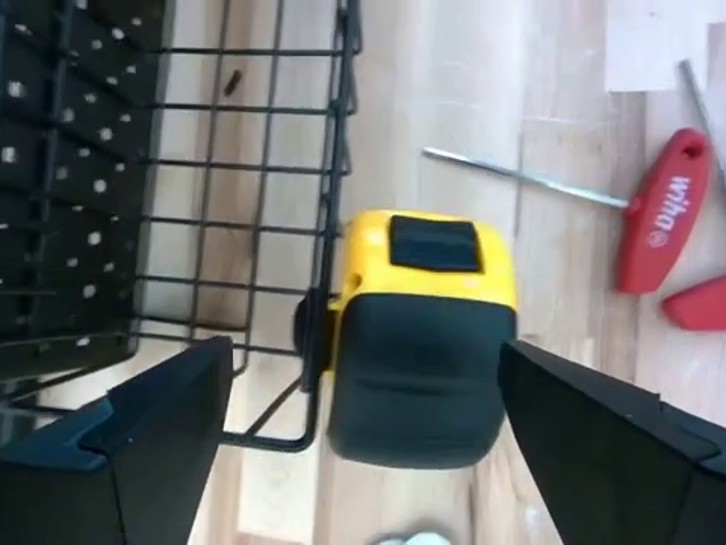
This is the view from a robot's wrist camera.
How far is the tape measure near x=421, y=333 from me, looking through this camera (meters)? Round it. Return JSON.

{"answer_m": 0.13}

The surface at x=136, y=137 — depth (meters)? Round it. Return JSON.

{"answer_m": 0.26}

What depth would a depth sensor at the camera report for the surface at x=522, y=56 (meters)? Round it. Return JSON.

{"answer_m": 0.26}

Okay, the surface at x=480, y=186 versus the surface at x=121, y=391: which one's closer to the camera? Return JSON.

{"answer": "surface at x=121, y=391"}

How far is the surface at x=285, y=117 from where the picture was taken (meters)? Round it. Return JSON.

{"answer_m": 0.28}

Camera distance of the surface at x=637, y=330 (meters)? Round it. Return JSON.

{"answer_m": 0.25}

